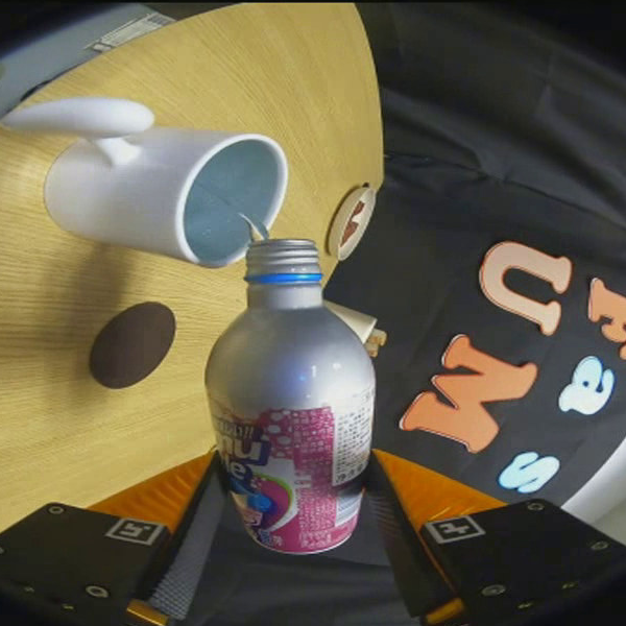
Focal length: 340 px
would the silver metal bottle at (293, 395) be more than 8 centimeters across
Yes or no? No
What distance is there between the dark brown round coaster at (131, 344) and the white mug at (163, 192)? 18.1 centimeters
Which has the lower depth value, the white mug at (163, 192) or the round wooden table at (27, 385)? The white mug
